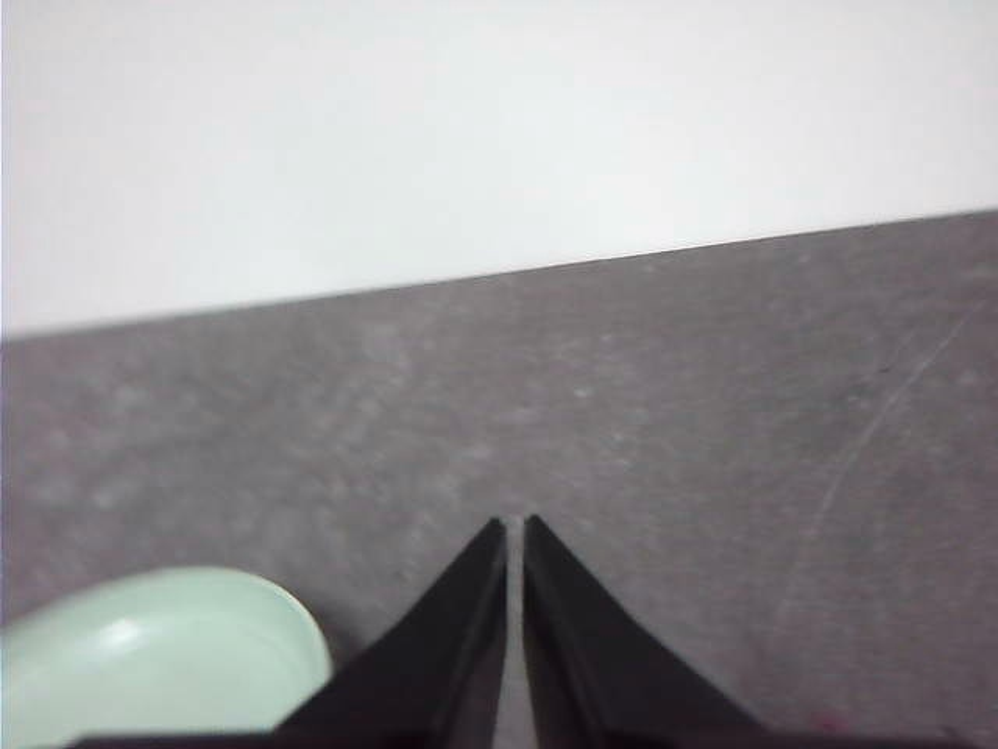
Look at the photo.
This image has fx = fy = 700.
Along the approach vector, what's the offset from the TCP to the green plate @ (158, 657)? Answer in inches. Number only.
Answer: 6.0
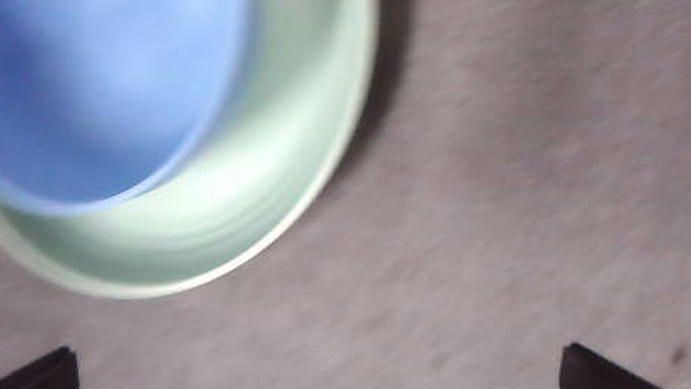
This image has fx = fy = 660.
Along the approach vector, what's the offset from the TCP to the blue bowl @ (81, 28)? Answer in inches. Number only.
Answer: 8.0
